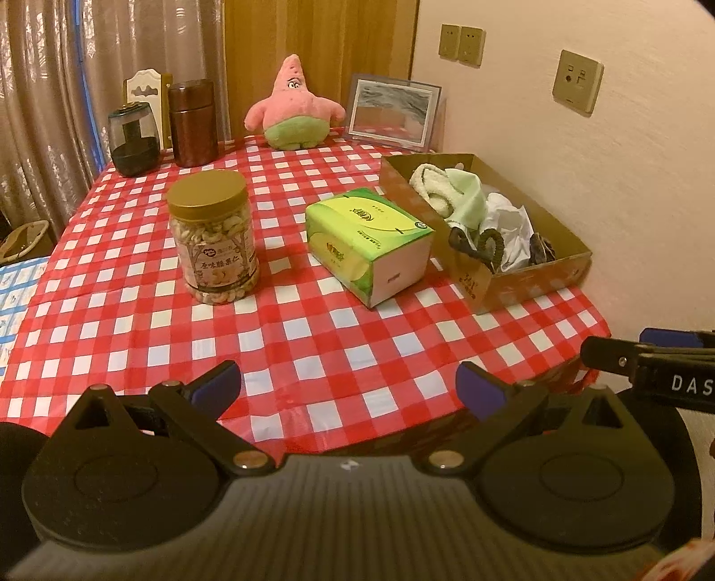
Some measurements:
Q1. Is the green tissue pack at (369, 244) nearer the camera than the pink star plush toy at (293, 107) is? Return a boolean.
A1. true

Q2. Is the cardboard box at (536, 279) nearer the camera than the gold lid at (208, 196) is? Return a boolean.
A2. false

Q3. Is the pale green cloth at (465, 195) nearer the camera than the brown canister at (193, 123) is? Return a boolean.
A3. true

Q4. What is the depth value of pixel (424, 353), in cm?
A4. 34.0

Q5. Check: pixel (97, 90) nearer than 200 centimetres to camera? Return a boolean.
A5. true

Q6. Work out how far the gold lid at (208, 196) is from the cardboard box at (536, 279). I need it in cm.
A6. 39.9

